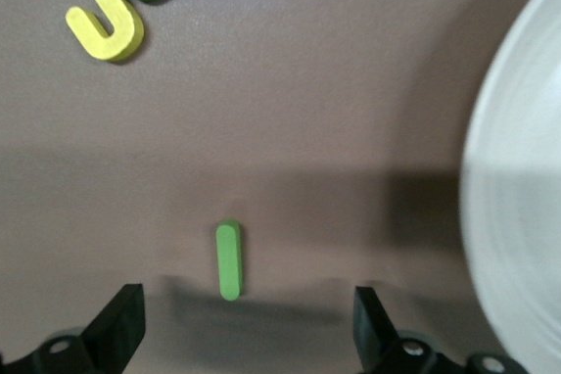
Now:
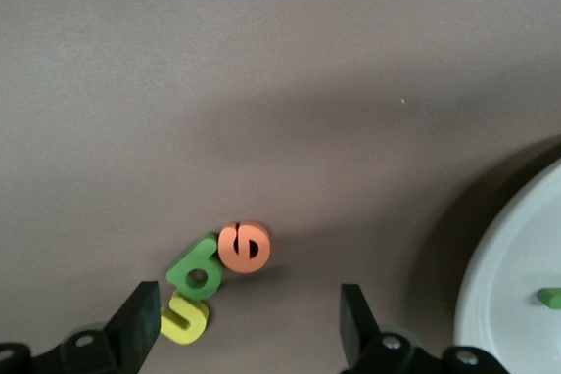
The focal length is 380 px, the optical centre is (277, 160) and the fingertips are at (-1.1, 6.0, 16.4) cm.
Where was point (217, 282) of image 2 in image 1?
out of view
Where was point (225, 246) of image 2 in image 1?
out of view
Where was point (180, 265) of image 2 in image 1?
out of view
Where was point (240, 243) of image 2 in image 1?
out of view
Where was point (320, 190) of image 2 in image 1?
out of view
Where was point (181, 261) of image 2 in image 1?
out of view
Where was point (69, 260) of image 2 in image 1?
out of view
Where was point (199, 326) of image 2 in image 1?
[125, 35]
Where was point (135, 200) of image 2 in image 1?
out of view
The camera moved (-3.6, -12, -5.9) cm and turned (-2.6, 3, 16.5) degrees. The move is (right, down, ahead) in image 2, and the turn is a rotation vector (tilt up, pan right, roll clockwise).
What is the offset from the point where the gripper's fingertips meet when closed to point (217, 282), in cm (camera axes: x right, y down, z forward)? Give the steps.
Match in image 1: out of view, so can't triangulate
Estimated depth ≈ 19.0 cm
Right of the camera = (x - centre x) × depth / focal length = (217 - 277) × 19.0 / 380 = -3.0 cm
Down from the camera = (y - centre y) × depth / focal length = (282 - 160) × 19.0 / 380 = 6.1 cm
Offset = (right, down, depth) - fingertips = (-3.0, 6.1, 19.0) - (-1.1, 6.0, 16.4) = (-1.9, 0.1, 2.6) cm
Would the fingertips close on that exact spot? no
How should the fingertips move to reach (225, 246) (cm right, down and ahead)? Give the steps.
Match in image 1: out of view, so can't triangulate
Estimated depth ≈ 18.7 cm
Right of the camera = (x - centre x) × depth / focal length = (225 - 277) × 18.7 / 380 = -2.6 cm
Down from the camera = (y - centre y) × depth / focal length = (246 - 160) × 18.7 / 380 = 4.2 cm
Offset = (right, down, depth) - fingertips = (-2.6, 4.2, 18.7) - (-1.1, 6.0, 16.4) = (-1.5, -1.8, 2.3) cm
Would the fingertips close on that exact spot? no
